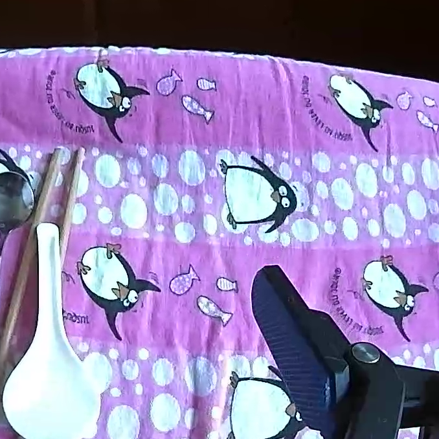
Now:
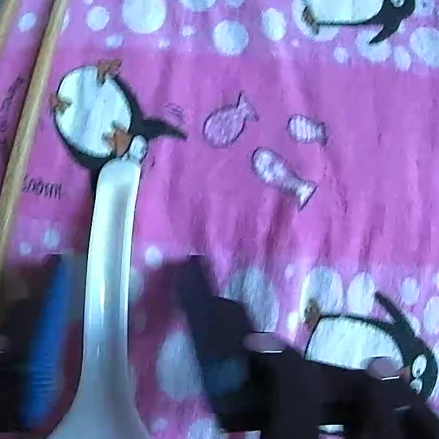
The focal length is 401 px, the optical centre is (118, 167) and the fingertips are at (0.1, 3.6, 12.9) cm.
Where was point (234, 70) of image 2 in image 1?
[187, 251]
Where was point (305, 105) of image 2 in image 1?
[226, 271]
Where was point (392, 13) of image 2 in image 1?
[281, 212]
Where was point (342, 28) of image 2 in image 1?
[250, 225]
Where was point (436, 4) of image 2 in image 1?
[310, 203]
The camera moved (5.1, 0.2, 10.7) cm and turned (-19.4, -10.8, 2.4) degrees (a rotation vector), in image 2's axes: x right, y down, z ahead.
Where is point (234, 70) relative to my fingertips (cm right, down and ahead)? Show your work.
Match in image 1: (187, 251)
Lens distortion: too large to triangulate
Depth ~ 13.9 cm
Right of the camera ~ 4.3 cm
Down from the camera ~ -3.6 cm
From the fingertips = (right, down, depth) - fingertips = (4.3, -3.6, 13.9) - (0.1, 3.6, 12.9) = (4.2, -7.2, 1.0) cm
If I closed now, would that point be between the fingertips? no
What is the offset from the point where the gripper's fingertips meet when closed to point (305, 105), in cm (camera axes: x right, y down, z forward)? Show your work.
Match in image 1: (226, 271)
Lens distortion: too large to triangulate
Depth ~ 12.8 cm
Right of the camera ~ 6.5 cm
Down from the camera ~ -2.2 cm
From the fingertips = (right, down, depth) - fingertips = (6.5, -2.2, 12.8) - (0.1, 3.6, 12.9) = (6.4, -5.8, -0.1) cm
If I closed now, would that point be between the fingertips? no
